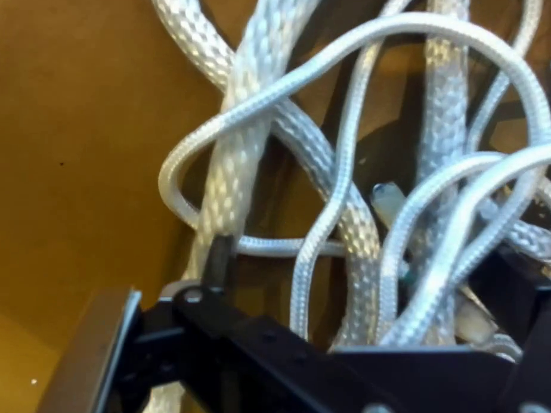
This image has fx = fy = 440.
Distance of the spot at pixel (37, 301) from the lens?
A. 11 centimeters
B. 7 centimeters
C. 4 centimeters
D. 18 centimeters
D
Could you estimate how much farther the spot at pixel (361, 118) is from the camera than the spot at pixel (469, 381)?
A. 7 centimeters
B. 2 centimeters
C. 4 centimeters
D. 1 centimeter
A
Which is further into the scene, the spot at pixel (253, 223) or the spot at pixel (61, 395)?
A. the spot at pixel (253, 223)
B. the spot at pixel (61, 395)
A
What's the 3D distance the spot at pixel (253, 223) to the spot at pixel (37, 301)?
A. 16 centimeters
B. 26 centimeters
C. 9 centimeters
C
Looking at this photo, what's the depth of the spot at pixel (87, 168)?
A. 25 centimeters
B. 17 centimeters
B
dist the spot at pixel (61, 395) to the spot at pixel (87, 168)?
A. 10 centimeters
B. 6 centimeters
A
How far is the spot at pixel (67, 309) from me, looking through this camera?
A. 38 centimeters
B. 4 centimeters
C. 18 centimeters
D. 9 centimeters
C
